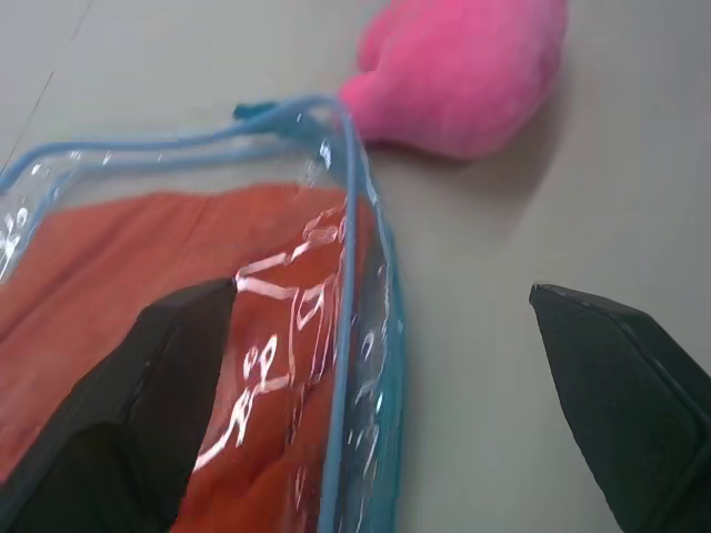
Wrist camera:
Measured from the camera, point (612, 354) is 7.1 cm away.
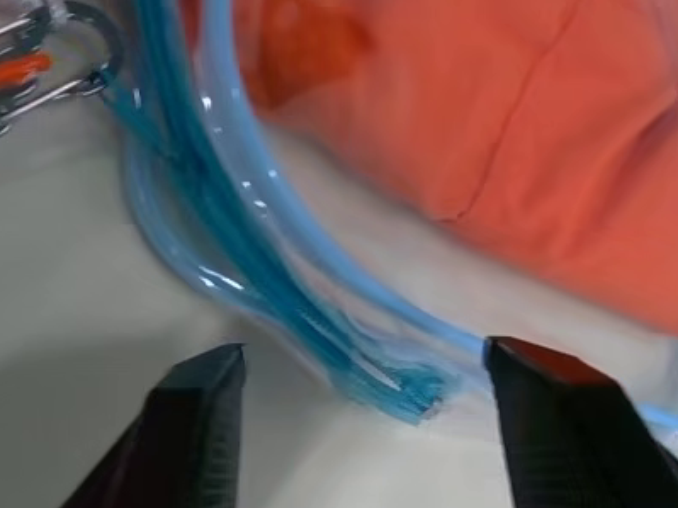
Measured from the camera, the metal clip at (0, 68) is 11.4 cm away.
